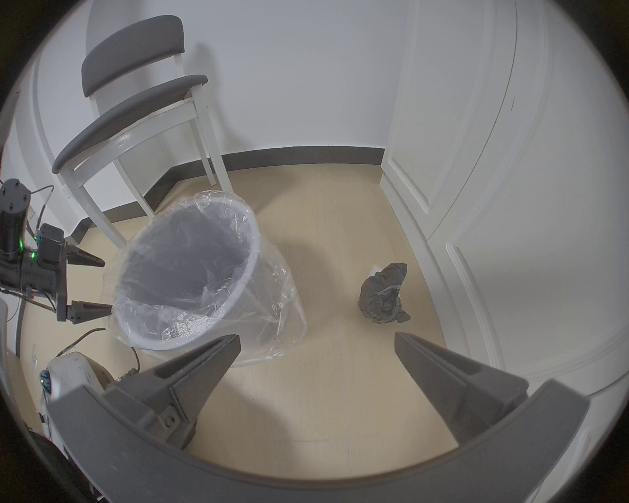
depth diff point (356,113) - point (166,261): 36.9 cm
point (217,332) distance from lens: 14.1 cm
shallower of point (416,145) and point (173,296): point (173,296)
farther from viewpoint point (286,110) vs point (349,378): point (286,110)
